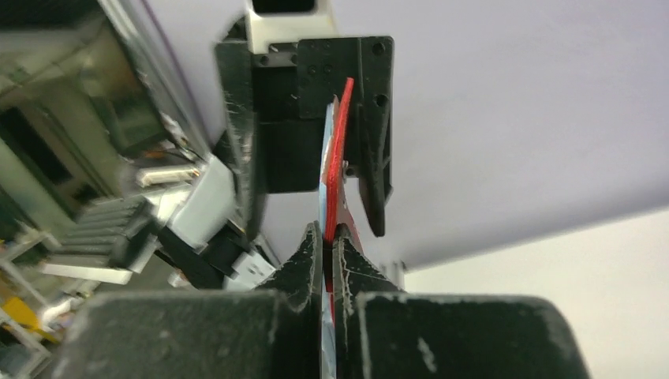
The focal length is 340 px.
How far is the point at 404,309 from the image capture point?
0.033 meters

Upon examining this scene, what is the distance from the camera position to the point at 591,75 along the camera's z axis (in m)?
0.576

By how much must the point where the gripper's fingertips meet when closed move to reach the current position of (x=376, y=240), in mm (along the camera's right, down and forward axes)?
(105, 99, 652)

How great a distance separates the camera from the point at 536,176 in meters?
0.672

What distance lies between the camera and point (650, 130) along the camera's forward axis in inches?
23.72

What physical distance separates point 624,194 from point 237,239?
73.3 centimetres

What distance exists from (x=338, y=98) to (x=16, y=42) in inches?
199.44

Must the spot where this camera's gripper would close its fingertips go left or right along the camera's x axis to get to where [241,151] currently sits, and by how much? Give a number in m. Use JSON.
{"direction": "left", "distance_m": 0.048}

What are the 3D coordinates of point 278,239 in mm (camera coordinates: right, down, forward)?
(-135, 120, 841)

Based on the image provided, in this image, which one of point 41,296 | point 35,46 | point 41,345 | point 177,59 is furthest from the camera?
point 35,46

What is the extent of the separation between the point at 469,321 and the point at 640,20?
2.428ft

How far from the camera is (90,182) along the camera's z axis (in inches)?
173.16

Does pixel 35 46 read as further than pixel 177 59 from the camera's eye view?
Yes

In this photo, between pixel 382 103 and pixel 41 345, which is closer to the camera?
pixel 382 103

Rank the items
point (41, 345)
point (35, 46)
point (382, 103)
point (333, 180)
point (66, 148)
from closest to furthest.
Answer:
point (333, 180)
point (382, 103)
point (41, 345)
point (35, 46)
point (66, 148)

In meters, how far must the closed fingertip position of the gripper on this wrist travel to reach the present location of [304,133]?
0.096

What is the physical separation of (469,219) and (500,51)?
1.109 feet

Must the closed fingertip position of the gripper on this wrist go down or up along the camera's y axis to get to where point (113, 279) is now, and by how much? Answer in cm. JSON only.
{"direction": "down", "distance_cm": 12.7}

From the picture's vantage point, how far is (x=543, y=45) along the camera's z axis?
56.6cm

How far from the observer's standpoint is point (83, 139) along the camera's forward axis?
4190 mm

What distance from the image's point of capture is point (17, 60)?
381.5 cm

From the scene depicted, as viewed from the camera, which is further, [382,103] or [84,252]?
[84,252]

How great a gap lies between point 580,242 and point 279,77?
676mm

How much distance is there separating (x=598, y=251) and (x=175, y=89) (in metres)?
0.849

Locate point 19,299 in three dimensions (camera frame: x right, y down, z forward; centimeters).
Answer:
(-283.9, 98.5, 306.8)

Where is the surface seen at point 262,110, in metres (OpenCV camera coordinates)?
(-0.047, -0.053, 0.227)

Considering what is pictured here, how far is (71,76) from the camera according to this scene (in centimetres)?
392.9
